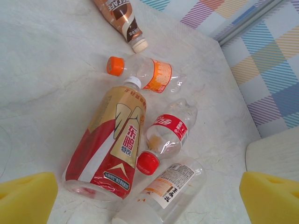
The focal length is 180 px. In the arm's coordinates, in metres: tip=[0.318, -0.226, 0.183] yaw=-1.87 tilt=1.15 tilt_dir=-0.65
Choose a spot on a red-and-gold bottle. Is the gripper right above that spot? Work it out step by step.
Red-and-gold bottle: pixel (110, 144)
Going straight down, the gripper lands at: (58, 208)
Offset right in the image: about 0.022 m
Offset up in the image: about 0.058 m
Image right, in the arm's axes = (cos(yaw), sin(yaw)) = (cos(-1.87), sin(-1.87)) = (-0.295, -0.956)
Image up, in the arm's axes = (-sin(yaw), cos(yaw)) = (0.956, -0.295)
Move = offset right * image right + offset up * image up = 0.022 * (-0.295, -0.956) + 0.058 * (0.956, -0.295) = (0.049, -0.038) m
Goal = tip + move = (0.318, -0.226) + (0.049, -0.038) = (0.367, -0.264) m
Length of the move = sqrt(0.049^2 + (-0.038)^2) = 0.062 m
Lined up (within 0.02 m)? 0.062 >= 0.02, so no
